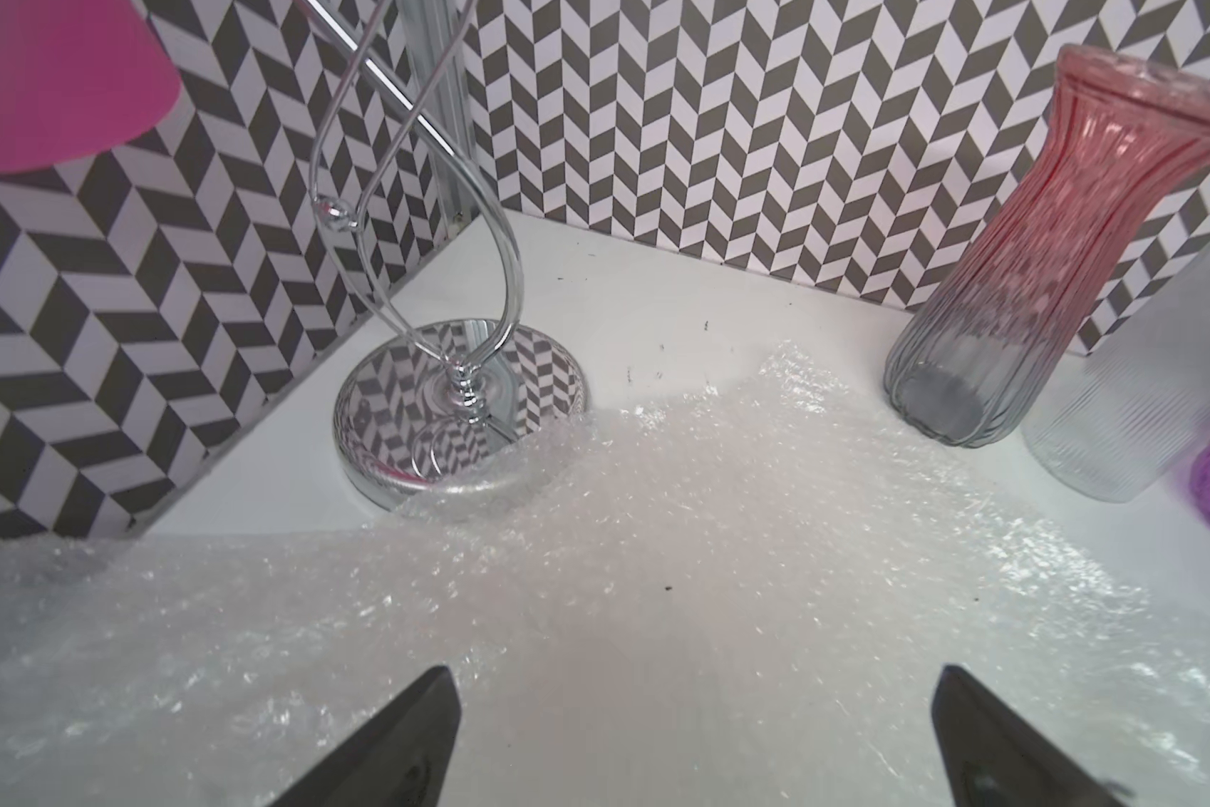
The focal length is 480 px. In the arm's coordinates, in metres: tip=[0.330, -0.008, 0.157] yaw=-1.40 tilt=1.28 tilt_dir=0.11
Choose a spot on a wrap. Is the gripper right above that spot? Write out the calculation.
Wrap: pixel (687, 532)
Spot straight below the gripper: (589, 793)
Offset right in the image ~ 0.046 m
Offset up in the image ~ 0.111 m
Image right, in the arm's axes = (cos(yaw), sin(yaw)) = (cos(-1.40), sin(-1.40)) = (0.170, -0.985)
Image up, in the arm's axes = (-sin(yaw), cos(yaw)) = (0.985, 0.170)
Move = offset right * image right + offset up * image up = 0.046 * (0.170, -0.985) + 0.111 * (0.985, 0.170) = (0.117, -0.026) m
Target = tip + move = (0.330, -0.008) + (0.117, -0.026) = (0.447, -0.034) m
Distance to move = sqrt(0.117**2 + (-0.026)**2) = 0.120 m
Lined up (within 0.02 m)? 0.120 >= 0.02, so no
